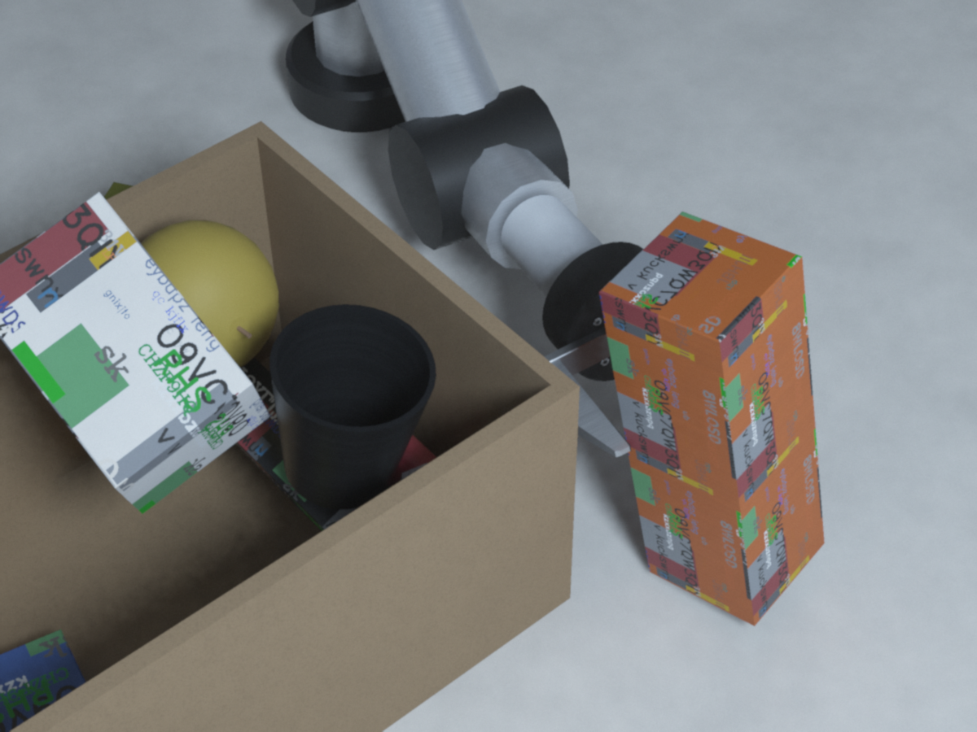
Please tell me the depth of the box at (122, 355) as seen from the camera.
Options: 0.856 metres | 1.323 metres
0.856 metres
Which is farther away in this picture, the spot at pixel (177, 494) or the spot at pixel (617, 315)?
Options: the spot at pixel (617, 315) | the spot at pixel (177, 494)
the spot at pixel (177, 494)
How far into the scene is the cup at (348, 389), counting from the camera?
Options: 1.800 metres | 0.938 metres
0.938 metres
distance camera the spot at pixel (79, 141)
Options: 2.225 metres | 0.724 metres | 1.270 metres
1.270 metres
